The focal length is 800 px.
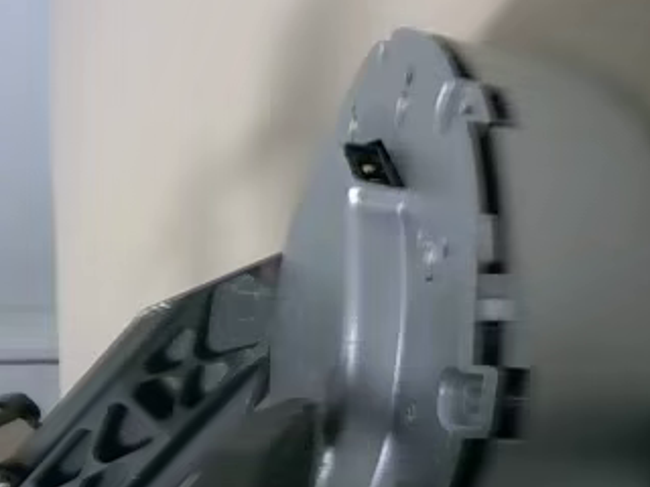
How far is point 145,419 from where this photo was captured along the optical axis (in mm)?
143

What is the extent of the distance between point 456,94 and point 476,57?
1.1 centimetres

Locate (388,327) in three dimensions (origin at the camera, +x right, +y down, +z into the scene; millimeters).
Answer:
(8, 11, 100)

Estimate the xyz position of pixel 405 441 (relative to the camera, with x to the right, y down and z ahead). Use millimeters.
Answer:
(10, 24, 95)

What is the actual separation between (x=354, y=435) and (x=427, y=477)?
0.018 m

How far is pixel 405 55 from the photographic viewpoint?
11.2 centimetres

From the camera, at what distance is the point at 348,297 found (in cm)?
10.6

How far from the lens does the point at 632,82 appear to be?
12.0cm

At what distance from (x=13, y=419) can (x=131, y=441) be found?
45 mm

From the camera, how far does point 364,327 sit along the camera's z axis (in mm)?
102

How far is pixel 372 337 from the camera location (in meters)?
0.101

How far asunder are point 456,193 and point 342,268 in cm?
2.5

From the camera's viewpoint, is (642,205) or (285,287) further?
(285,287)

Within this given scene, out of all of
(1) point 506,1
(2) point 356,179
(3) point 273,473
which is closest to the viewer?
(3) point 273,473

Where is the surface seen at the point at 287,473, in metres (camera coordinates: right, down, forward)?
(-0.004, 0.023, 0.080)

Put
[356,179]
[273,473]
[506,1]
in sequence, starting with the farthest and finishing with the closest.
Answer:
[506,1], [356,179], [273,473]

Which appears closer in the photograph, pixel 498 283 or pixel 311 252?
pixel 498 283

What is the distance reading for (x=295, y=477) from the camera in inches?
3.23

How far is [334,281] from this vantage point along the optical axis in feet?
0.373

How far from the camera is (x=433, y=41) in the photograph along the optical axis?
0.104 m

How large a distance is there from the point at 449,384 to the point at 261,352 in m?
0.066

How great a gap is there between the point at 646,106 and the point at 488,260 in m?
0.050

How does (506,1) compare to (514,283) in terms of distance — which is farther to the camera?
(506,1)
